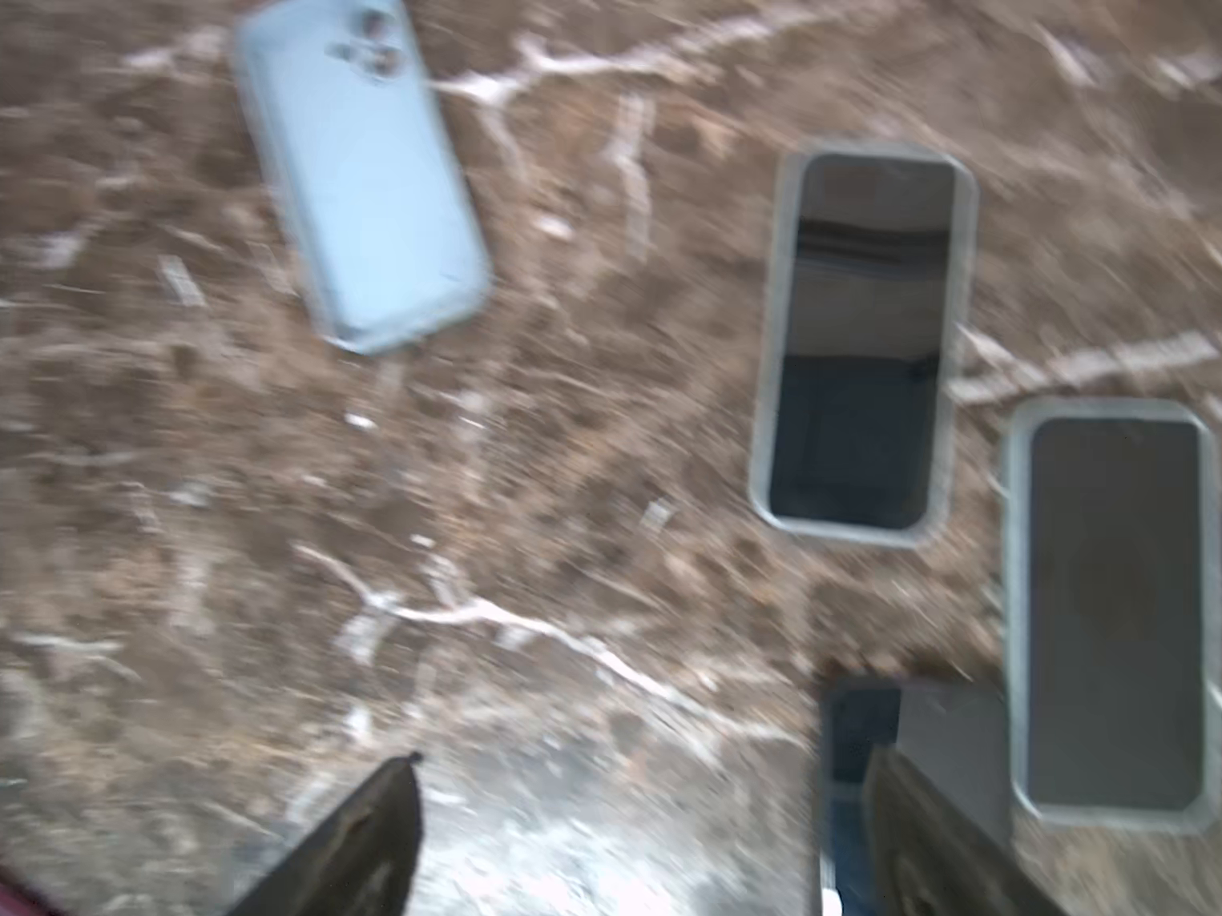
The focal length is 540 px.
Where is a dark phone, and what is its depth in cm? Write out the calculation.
Pixel: (1117, 632)
Edge pixels: (1015, 613), (1218, 614)
Size in pixels = √((1218 - 1015)² + (614 - 613)²) = 203 px
True size ≈ 7.6 cm
Distance = focal length × true size / size in pixels = 540 × 7.6 / 203 = 20.2 cm
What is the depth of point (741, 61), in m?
0.236
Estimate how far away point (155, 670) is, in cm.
23.3
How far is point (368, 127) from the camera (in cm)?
23.9
